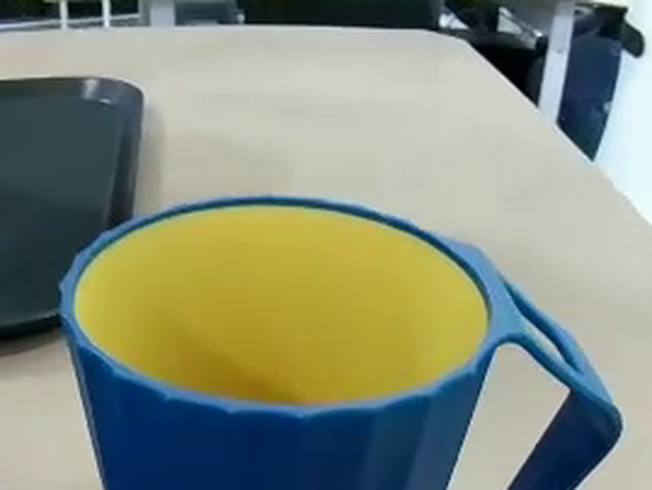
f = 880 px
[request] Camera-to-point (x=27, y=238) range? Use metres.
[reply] Maybe 0.406 metres.
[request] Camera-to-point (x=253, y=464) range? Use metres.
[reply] Maybe 0.126 metres.
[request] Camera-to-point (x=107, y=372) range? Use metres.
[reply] Maybe 0.128 metres.
